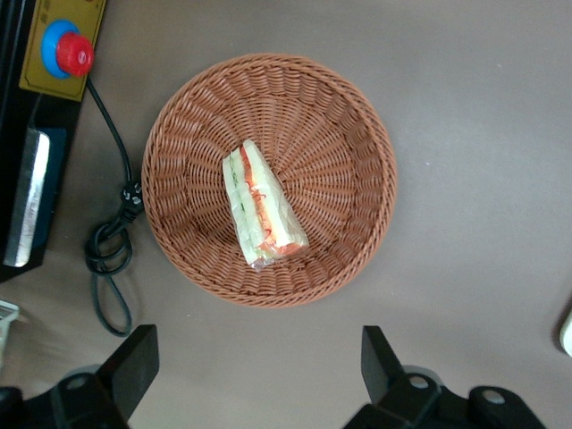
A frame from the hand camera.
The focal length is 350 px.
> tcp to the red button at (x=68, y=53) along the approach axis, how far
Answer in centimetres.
Roughly 22.0 centimetres ahead of the tips.
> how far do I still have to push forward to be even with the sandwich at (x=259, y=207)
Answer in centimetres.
20.2 centimetres or so.
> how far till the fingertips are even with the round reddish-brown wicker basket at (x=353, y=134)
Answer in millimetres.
268 millimetres along the approach axis.
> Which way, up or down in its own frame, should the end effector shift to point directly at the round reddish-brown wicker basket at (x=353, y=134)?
In the tool frame, the vertical direction toward the round reddish-brown wicker basket at (x=353, y=134) is up.
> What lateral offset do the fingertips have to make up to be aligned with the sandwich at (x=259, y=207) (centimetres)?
Roughly 1.6 centimetres to the left for the sandwich at (x=259, y=207).
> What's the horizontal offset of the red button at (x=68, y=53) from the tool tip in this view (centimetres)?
Should be 20.9 centimetres to the left.
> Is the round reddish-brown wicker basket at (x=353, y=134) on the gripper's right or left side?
That's right.
